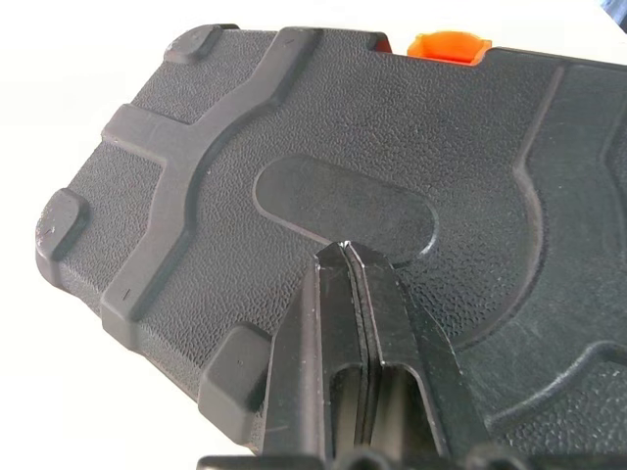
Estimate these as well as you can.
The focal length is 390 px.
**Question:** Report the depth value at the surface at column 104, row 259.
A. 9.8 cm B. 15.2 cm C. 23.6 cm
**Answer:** B

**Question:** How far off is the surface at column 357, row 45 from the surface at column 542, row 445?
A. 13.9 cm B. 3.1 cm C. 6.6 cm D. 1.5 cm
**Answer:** A

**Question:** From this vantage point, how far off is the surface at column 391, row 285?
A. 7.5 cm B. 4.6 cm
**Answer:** A

